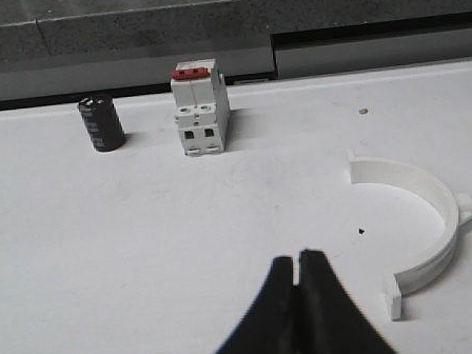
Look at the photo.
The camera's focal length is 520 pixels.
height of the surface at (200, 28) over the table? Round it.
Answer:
7 centimetres
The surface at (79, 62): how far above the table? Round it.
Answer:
5 centimetres
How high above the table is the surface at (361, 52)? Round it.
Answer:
2 centimetres
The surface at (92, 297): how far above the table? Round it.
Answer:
0 centimetres
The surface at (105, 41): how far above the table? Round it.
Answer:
7 centimetres
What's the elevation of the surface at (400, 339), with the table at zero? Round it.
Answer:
0 centimetres
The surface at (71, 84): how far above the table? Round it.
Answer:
2 centimetres
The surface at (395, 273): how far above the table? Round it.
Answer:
2 centimetres
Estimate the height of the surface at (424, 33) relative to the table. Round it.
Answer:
3 centimetres
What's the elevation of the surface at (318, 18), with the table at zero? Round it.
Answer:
7 centimetres
